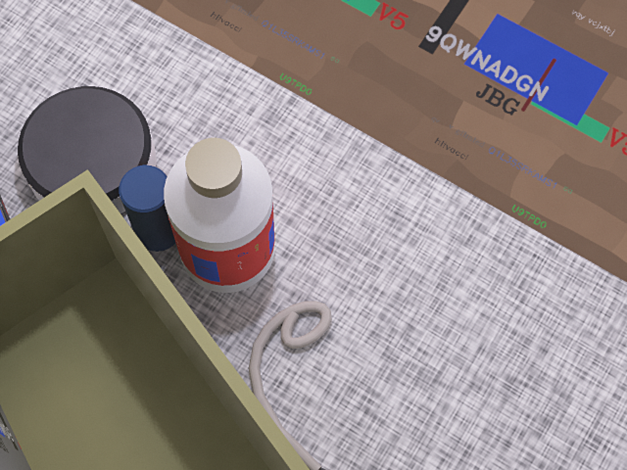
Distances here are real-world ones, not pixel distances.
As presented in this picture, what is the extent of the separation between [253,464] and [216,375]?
0.10 meters

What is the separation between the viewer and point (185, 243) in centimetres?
64.1

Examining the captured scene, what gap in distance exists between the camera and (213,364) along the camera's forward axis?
57.3 cm

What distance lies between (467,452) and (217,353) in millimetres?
191

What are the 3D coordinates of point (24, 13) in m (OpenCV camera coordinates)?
(-0.202, -0.155, 0.777)

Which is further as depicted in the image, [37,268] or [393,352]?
[393,352]

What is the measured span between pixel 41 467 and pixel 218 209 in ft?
0.65

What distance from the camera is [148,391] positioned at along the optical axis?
2.238 feet

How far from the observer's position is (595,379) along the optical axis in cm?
69.2

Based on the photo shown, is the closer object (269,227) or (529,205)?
(269,227)

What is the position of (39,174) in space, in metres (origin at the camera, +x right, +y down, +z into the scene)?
(-0.172, -0.038, 0.696)

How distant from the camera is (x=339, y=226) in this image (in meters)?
0.72

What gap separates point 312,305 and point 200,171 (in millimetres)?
143

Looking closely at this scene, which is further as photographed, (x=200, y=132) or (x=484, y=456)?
(x=200, y=132)

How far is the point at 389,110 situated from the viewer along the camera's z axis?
1580 mm

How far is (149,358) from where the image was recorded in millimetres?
689

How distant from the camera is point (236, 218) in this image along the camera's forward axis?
615 millimetres
